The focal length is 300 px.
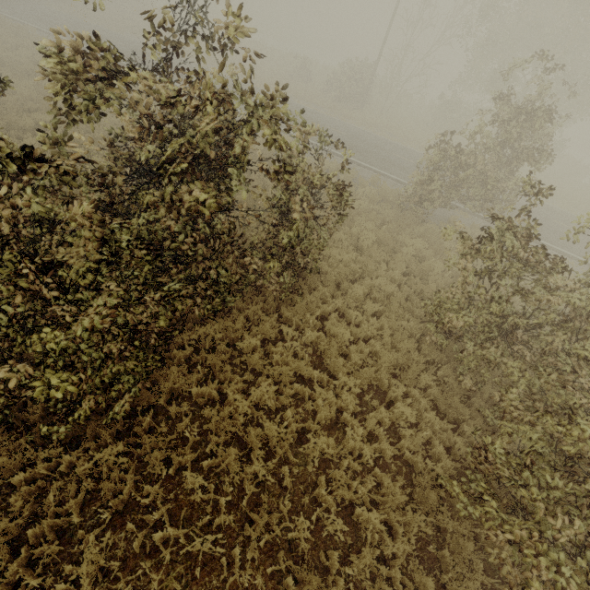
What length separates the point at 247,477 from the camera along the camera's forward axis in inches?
192

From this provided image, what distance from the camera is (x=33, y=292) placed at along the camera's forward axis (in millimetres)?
2729

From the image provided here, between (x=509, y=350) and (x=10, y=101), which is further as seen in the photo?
(x=10, y=101)

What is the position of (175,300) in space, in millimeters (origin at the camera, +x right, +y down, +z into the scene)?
(-1594, 80, 3939)

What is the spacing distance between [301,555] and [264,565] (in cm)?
58

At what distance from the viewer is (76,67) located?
334cm

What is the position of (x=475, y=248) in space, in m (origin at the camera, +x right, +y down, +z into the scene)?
(3.61, -0.93, 5.91)

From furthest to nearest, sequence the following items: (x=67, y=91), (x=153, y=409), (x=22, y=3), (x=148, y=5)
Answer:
(x=148, y=5) → (x=22, y=3) → (x=153, y=409) → (x=67, y=91)

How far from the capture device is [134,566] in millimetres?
4012

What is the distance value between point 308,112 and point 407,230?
50.3 feet

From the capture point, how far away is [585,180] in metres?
32.0

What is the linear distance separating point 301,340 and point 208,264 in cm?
330

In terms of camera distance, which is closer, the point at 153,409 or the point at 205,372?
the point at 153,409

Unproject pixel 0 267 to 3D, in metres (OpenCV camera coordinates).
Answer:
(-2.73, -0.25, 2.73)

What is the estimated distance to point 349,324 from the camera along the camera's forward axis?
815 centimetres

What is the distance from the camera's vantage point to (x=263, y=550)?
442 centimetres

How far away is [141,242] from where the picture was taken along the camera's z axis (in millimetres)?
2979

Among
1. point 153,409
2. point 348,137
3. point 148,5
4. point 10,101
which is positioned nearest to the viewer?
point 153,409

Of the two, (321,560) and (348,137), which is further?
(348,137)

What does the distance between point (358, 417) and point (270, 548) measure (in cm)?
278

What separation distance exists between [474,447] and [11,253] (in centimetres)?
674

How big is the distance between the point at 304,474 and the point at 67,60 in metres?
6.72

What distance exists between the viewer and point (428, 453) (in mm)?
6059
